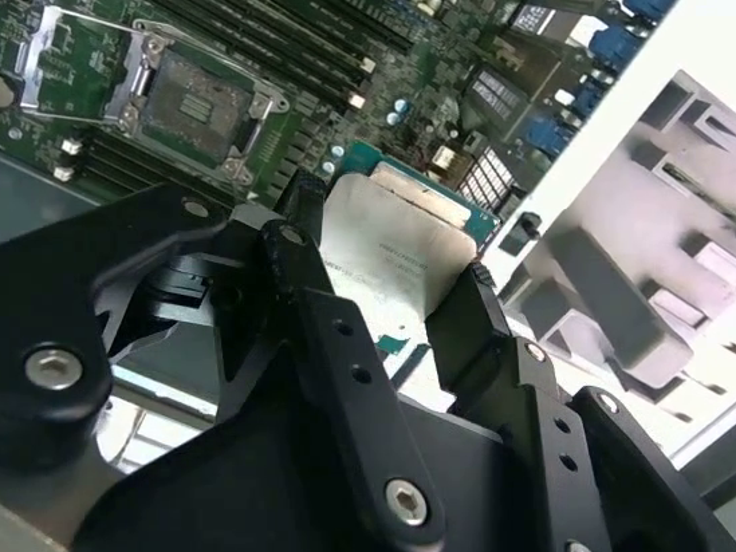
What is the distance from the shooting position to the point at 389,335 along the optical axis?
159 millimetres

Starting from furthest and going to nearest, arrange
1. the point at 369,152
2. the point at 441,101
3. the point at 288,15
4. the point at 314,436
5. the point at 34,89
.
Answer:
the point at 441,101, the point at 288,15, the point at 34,89, the point at 369,152, the point at 314,436

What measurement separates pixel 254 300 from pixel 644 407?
0.490 metres

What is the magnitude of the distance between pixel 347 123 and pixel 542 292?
0.199 m

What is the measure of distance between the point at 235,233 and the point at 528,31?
237 mm

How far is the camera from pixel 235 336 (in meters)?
0.108

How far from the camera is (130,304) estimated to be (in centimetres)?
10.0

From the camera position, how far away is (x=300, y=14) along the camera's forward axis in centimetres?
30.9

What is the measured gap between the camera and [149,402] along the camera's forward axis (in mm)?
260

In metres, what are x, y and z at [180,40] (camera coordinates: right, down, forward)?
(-0.113, -0.141, 0.311)

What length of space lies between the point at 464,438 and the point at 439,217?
6.9cm

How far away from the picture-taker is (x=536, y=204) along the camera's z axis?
21.1cm

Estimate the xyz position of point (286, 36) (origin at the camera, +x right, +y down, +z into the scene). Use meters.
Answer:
(-0.049, -0.144, 0.315)

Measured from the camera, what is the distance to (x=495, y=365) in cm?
12.4

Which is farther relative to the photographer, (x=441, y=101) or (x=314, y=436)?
(x=441, y=101)

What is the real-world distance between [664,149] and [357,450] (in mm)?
381

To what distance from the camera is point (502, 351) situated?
0.126m

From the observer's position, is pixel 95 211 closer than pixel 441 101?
Yes

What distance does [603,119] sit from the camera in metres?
0.194

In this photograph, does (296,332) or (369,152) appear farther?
(369,152)

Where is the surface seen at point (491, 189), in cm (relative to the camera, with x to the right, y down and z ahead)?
(6.5, -4.6, 28.2)

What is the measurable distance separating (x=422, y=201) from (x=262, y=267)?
53 millimetres

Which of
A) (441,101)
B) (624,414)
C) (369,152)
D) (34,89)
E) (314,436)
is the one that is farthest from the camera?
(441,101)
